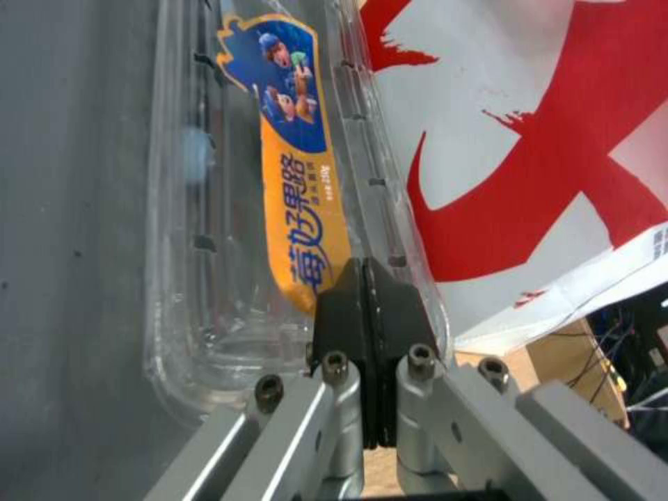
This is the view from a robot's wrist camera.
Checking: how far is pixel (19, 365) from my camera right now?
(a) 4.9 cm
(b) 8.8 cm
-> b
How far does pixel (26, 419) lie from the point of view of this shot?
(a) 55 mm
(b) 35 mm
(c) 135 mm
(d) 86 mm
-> d
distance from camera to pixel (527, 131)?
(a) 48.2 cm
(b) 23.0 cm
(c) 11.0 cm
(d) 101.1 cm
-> b
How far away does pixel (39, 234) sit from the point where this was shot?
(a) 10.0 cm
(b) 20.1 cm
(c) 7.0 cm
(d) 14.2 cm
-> a
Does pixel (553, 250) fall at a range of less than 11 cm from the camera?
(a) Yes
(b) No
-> b
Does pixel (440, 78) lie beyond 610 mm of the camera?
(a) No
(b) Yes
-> a
